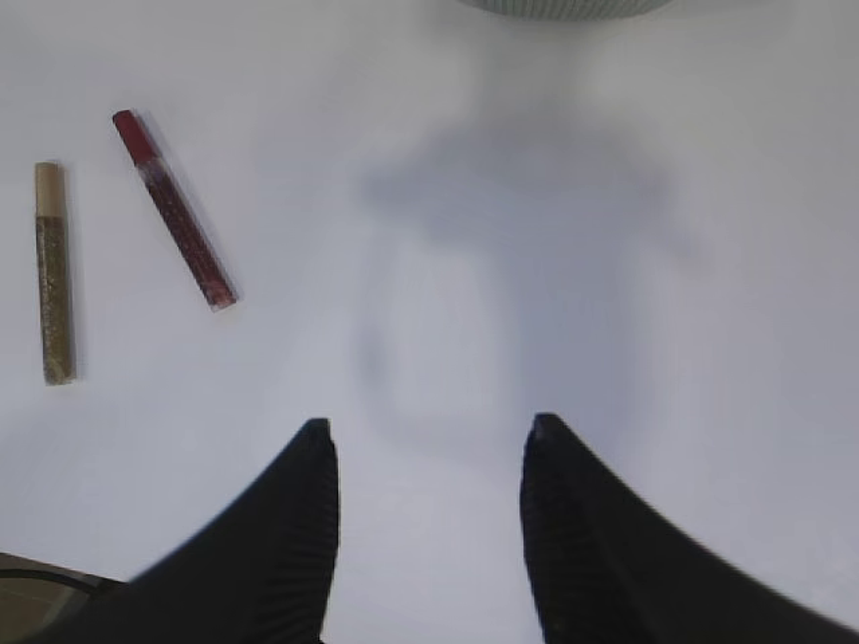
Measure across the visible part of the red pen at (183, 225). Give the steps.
Actual size ≈ 13.0 cm
Endpoints: (122, 111), (227, 306)
Size in the image = sqrt((227 - 122)^2 + (306 - 111)^2) = 221 px
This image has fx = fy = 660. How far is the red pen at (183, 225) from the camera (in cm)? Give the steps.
Depth = focal length * actual size / size in the image = 660 * 13.0 / 221 = 38.8 cm
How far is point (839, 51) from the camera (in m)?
0.378
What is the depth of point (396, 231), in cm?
38.5
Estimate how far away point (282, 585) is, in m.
0.079
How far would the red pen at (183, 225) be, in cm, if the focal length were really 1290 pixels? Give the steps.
Depth = focal length * actual size / size in the image = 1290 * 13.0 / 221 = 75.9 cm
